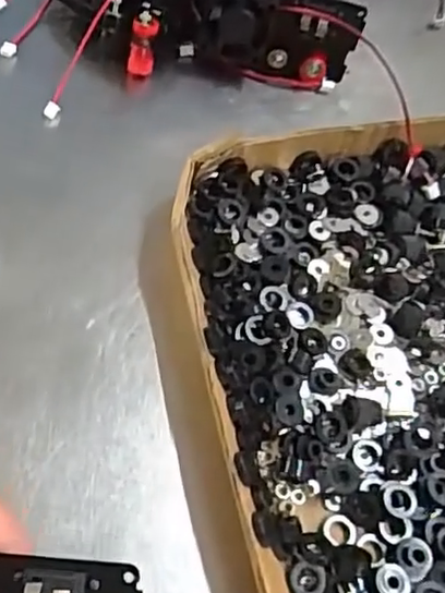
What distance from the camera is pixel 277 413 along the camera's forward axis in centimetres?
32.4

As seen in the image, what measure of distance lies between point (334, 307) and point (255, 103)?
14.9cm

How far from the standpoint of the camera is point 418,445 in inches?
13.17

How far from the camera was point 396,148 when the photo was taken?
40.1 cm

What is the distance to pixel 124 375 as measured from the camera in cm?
33.6

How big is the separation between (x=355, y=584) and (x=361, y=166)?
0.217m

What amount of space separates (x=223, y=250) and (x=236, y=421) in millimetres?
92

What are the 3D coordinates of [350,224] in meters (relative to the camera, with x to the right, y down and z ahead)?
(0.067, -0.039, 0.378)

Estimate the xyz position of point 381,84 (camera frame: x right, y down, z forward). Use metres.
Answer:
(0.095, -0.131, 0.434)

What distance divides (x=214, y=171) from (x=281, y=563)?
196 millimetres

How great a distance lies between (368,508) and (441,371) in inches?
3.22

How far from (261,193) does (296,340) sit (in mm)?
85

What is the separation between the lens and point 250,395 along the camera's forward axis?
320 millimetres

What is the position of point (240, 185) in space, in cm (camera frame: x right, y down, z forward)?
(0.8, -6.0, 37.0)

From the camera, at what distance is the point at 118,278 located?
1.183 feet

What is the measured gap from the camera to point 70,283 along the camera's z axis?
1.167ft

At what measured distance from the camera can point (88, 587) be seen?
0.725 feet

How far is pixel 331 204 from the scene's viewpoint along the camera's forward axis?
37.9 cm
